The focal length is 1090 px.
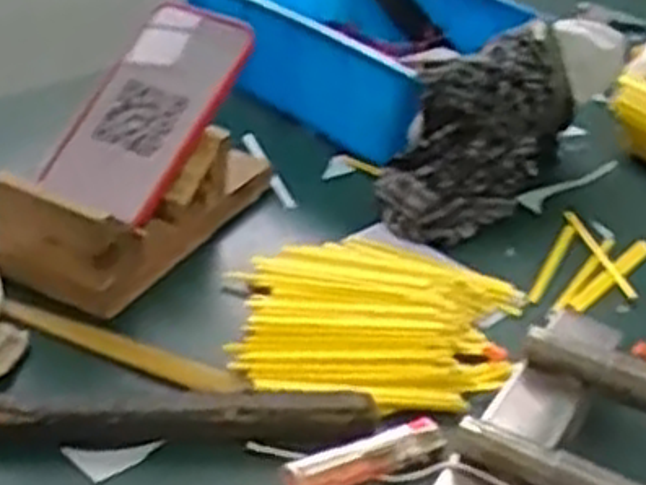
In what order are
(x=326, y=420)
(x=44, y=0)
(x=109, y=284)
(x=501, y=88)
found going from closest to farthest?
(x=326, y=420) < (x=109, y=284) < (x=501, y=88) < (x=44, y=0)

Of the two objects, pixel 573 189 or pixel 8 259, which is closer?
pixel 8 259

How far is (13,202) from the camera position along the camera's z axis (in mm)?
608

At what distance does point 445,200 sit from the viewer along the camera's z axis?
726 mm

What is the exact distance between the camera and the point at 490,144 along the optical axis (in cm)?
74.8

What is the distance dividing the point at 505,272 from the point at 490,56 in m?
0.166

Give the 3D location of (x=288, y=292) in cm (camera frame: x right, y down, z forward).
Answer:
(-2.0, 2.9, 63.0)

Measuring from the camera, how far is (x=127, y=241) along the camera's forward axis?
1.988 ft

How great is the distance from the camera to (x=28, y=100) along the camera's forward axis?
31.60 inches

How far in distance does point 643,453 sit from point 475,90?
280 millimetres

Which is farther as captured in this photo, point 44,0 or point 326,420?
point 44,0

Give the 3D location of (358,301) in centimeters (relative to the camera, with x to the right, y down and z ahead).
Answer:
(2.0, 3.4, 62.4)

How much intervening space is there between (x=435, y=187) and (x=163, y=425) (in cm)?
28.3

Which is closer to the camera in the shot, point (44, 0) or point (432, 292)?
point (432, 292)

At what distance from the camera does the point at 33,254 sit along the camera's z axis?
1.995 feet

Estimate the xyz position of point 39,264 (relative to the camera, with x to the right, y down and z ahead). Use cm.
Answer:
(-15.9, 1.2, 60.8)

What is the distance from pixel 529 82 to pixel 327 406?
1.100 feet

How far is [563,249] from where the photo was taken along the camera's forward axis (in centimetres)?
72.7

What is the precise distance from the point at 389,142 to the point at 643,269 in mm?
204

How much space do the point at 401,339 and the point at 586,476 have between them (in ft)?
0.458

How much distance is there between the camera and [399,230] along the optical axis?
2.363 ft

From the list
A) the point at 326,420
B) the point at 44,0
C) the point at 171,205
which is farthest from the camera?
the point at 44,0

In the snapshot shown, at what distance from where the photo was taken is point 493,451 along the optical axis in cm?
50.0
